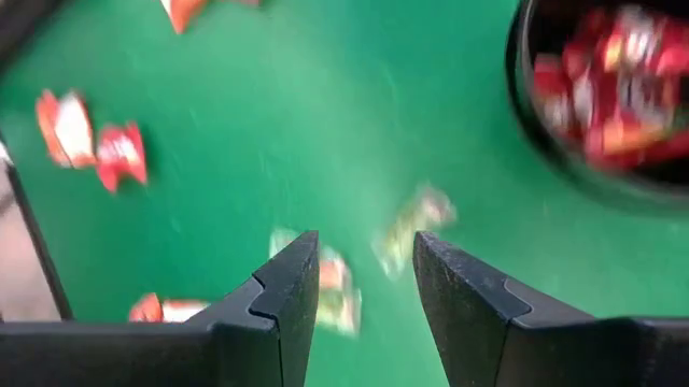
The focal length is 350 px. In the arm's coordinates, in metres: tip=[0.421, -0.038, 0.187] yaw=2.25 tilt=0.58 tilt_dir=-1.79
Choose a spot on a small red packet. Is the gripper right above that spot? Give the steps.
Small red packet: at (121, 155)
Spot straight below the gripper: (443, 233)
Gap right in the picture ≈ -0.318 m
Gap up in the picture ≈ 0.076 m
Picture right, in the arm's axes = (cos(yaw), sin(yaw)) = (cos(2.25), sin(2.25)) = (-0.628, 0.778)
Picture up, in the arm's axes = (-sin(yaw), cos(yaw)) = (-0.778, -0.628)
Move = gap right * picture right + gap up * picture up = -0.318 * (-0.628, 0.778) + 0.076 * (-0.778, -0.628) = (0.141, -0.295) m
New position = tip + move = (0.421, -0.038) + (0.141, -0.295) = (0.562, -0.333) m
Distance to move = sqrt(0.141^2 + (-0.295)^2) = 0.327 m
Lined up (within 0.02 m)? 0.327 >= 0.02, so no
